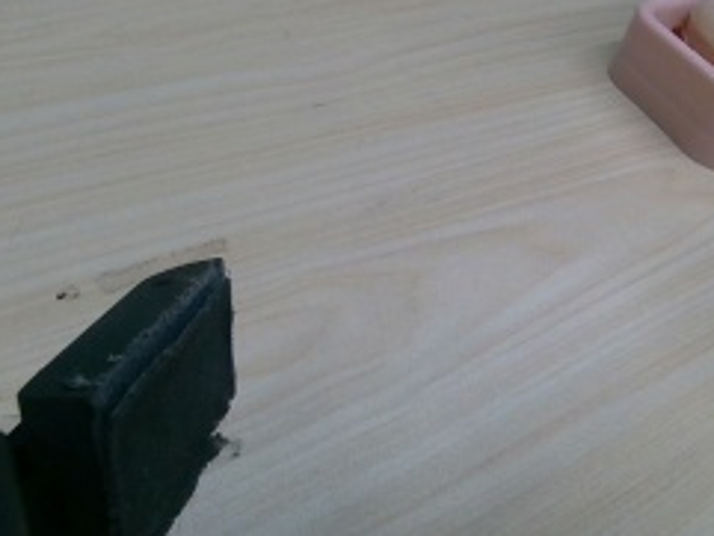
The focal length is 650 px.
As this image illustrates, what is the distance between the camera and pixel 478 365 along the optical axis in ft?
0.619

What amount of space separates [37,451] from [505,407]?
136 mm

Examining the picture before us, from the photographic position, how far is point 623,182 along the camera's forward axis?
0.244 meters

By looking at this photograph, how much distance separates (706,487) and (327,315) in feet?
0.386

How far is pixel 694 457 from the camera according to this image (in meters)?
0.172

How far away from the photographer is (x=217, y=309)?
0.092 meters

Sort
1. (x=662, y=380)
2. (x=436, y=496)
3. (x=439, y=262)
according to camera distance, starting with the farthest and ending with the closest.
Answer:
(x=439, y=262) → (x=662, y=380) → (x=436, y=496)

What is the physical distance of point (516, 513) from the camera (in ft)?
0.530

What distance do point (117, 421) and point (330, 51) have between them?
0.245 meters

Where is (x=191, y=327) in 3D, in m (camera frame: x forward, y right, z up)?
(0.084, -0.021, -0.007)

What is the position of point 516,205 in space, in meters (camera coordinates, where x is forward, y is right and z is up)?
(0.231, 0.059, 0.023)

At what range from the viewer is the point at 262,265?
208 millimetres

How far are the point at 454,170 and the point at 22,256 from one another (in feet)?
0.481

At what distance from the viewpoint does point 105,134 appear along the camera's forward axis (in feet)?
0.793

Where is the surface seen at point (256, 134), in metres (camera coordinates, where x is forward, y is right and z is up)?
(0.247, -0.037, 0.050)

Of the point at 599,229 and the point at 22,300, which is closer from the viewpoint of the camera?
the point at 22,300

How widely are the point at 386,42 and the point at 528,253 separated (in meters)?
0.132

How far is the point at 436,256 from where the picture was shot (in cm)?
21.4

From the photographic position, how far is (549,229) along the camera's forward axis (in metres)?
0.225

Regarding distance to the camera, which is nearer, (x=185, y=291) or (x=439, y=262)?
(x=185, y=291)

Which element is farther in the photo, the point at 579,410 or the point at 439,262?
the point at 439,262

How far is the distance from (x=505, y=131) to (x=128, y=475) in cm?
22.0

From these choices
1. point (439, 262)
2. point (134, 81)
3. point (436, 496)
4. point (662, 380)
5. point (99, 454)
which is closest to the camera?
point (99, 454)
